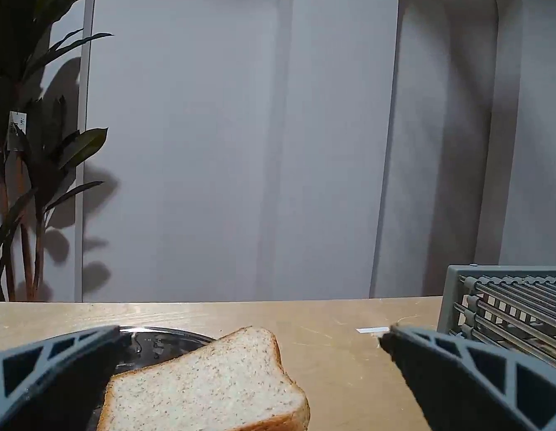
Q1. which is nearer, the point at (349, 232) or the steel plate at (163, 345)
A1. the steel plate at (163, 345)

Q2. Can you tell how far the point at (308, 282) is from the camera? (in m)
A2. roughly 1.789 m

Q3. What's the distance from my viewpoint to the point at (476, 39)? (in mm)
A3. roughly 2142 mm

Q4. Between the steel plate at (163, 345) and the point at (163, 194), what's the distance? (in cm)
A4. roughly 149.6 cm

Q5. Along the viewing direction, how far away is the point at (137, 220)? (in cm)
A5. roughly 172.1 cm

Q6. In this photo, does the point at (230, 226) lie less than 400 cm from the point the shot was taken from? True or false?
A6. true

